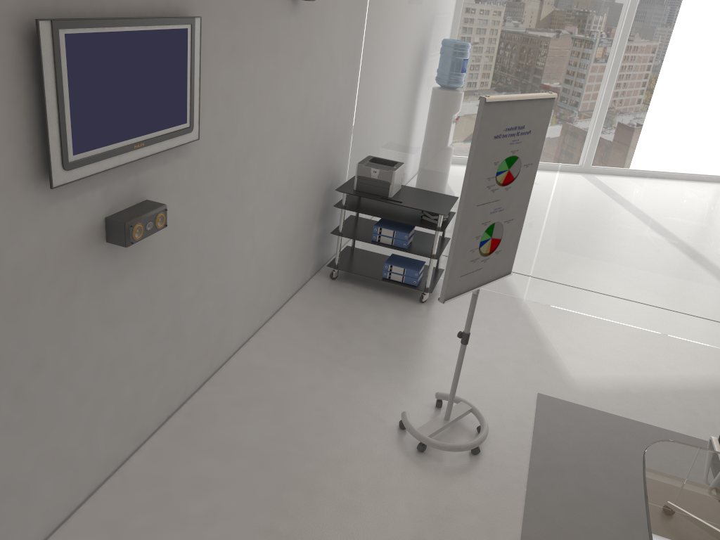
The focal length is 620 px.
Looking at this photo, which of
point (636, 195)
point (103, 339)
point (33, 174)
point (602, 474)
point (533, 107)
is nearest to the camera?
point (33, 174)

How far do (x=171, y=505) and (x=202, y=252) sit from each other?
4.53 ft

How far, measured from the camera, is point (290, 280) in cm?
518

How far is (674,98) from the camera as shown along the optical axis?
4839 mm

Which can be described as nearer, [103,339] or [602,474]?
[103,339]

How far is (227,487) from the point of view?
329 centimetres

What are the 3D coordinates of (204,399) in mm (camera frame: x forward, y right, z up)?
(3929, -977, -813)

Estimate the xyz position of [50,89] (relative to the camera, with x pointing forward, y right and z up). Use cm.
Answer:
(219, -109, 63)

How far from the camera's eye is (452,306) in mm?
5520

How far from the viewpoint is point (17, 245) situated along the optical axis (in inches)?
90.0

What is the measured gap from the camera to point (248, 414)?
3.85 m

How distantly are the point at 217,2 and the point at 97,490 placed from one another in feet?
8.35

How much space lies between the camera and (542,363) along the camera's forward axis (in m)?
4.83

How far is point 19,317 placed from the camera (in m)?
2.38

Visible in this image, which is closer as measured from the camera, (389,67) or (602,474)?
(602,474)

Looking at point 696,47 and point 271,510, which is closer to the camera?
point 271,510

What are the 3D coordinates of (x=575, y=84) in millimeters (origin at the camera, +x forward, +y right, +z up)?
(5021, 1736, 1498)

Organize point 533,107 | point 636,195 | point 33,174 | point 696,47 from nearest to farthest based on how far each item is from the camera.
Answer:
point 33,174
point 533,107
point 696,47
point 636,195

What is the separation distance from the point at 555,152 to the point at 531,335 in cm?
155

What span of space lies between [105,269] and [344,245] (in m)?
3.56

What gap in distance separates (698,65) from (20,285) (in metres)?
4.78

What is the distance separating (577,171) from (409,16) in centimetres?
193

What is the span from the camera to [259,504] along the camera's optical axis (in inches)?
127
